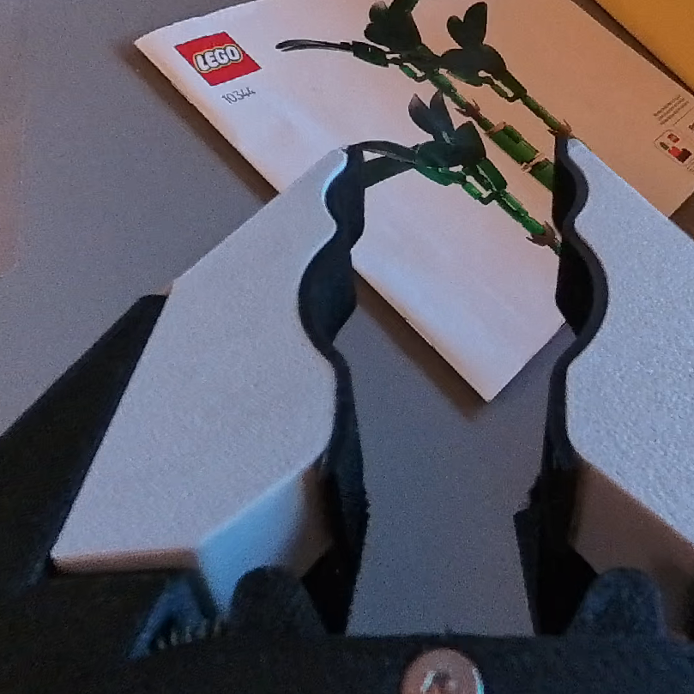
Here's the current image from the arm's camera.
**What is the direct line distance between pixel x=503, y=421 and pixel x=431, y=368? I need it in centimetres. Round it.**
3 centimetres

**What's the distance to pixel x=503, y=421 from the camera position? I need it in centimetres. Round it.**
21 centimetres

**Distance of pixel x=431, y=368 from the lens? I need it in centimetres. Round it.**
21 centimetres

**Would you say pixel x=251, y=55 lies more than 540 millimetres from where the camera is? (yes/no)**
no

